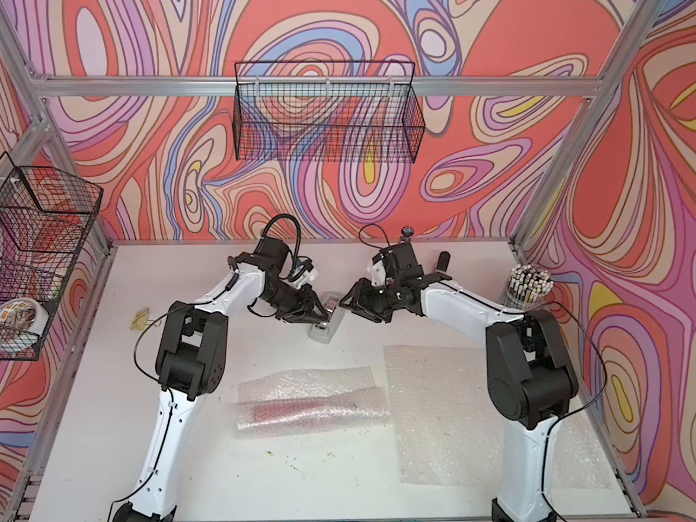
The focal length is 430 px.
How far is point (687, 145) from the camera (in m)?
0.73
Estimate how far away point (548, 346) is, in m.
0.56
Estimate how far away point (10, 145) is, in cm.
86.6
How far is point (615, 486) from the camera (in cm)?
82.1
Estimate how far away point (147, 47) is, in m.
0.87
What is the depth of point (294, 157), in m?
1.08
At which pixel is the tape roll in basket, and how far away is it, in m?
(27, 314), 0.730 m
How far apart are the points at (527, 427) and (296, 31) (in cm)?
80.5
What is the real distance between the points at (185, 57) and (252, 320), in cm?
55.4
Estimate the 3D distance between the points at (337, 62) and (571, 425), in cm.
88.9
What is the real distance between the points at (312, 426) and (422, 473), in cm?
22.8
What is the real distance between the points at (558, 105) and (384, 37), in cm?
43.0
